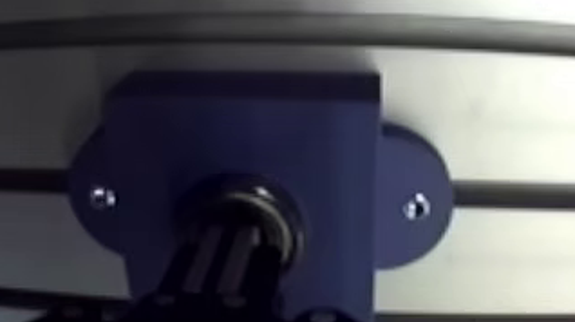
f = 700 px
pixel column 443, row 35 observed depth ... 0.194 metres
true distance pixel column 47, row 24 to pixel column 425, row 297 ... 0.151 metres
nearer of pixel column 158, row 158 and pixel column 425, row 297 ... pixel column 158, row 158
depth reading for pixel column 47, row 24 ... 0.208 metres
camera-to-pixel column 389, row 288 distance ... 0.224 metres
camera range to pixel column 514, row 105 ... 0.193 metres
